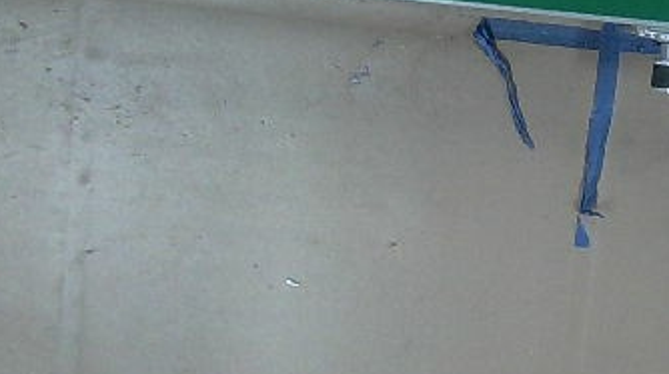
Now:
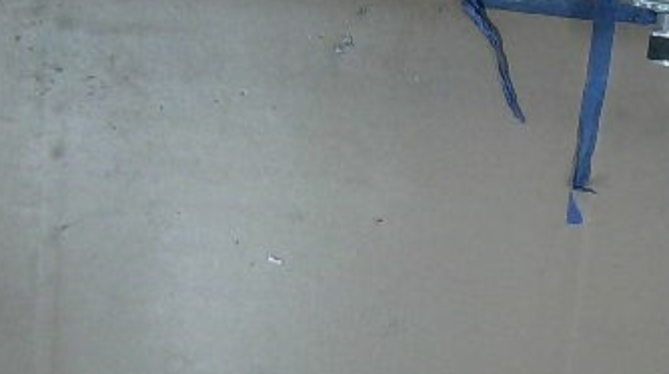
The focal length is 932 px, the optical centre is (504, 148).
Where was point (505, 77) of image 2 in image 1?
[515, 105]
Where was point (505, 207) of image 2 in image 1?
[515, 230]
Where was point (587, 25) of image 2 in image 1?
[594, 54]
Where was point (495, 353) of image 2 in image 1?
[506, 373]
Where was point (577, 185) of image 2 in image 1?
[585, 209]
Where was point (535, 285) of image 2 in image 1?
[544, 306]
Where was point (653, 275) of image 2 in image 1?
[659, 296]
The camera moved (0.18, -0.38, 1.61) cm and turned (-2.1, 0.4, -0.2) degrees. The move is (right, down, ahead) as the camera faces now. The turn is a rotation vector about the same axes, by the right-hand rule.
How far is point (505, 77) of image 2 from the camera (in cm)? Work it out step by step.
In image 1: (515, 105)
Lens distortion: small
Without the rotation = (515, 105) rotated by (2.1, -0.4, 0.2) degrees = (509, 71)
Shift in y = 71 − 77 = -6 px, too small to triangulate
Depth by eye ≈ 43.2 cm
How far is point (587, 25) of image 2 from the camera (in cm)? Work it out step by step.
In image 1: (594, 54)
Lens distortion: small
Without the rotation = (594, 54) rotated by (2.1, -0.4, 0.2) degrees = (588, 20)
Shift in y = 20 − 25 = -5 px, too small to triangulate
Depth by eye ≈ 42.9 cm
